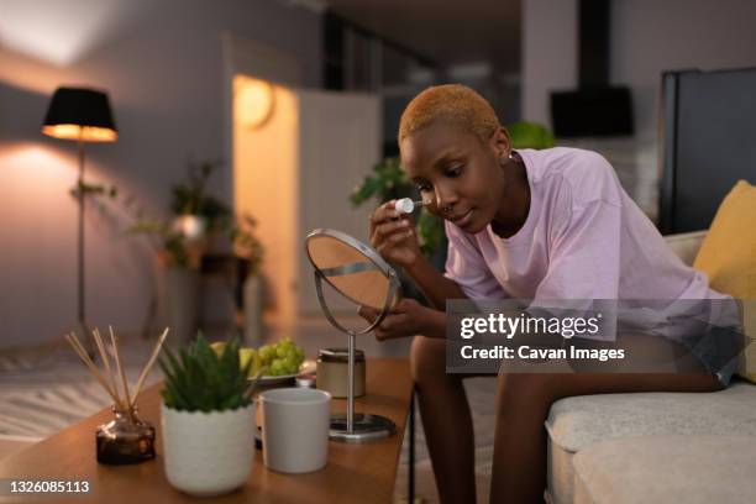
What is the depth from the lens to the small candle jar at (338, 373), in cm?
140.3
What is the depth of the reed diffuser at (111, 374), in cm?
97.6
